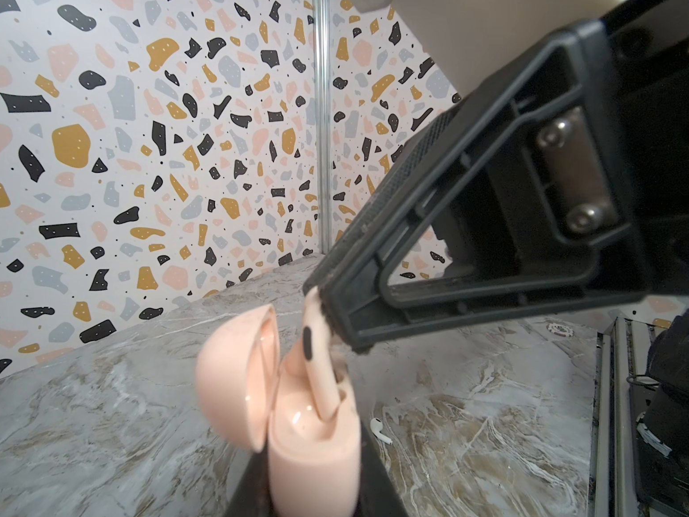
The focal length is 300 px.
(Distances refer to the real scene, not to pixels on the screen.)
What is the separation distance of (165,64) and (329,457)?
721 millimetres

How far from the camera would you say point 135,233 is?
0.567 m

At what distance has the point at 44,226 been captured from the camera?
17.78 inches

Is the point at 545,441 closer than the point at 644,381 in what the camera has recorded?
Yes

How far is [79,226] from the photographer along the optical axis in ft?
1.608

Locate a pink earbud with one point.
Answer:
(319, 358)

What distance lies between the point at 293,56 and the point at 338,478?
0.921m

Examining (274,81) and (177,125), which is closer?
(177,125)

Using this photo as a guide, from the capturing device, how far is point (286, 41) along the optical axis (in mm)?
767

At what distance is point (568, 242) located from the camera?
0.279 feet

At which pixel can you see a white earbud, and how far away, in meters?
(378, 427), 0.376 meters

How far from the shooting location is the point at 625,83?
0.082 m

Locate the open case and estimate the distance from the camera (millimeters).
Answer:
(312,456), 57 millimeters

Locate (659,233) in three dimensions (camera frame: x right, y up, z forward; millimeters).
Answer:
(74, 5, 81)

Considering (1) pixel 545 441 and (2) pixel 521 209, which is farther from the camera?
(1) pixel 545 441

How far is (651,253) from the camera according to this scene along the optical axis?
8.3 cm

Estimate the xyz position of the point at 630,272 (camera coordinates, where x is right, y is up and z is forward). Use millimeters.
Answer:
(71, -3, 84)

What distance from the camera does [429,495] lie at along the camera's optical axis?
1.006 feet

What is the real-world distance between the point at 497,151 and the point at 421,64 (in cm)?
78.7

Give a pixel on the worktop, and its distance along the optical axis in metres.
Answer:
[76,427], 0.347 metres

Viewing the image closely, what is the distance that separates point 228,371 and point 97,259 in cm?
64.3
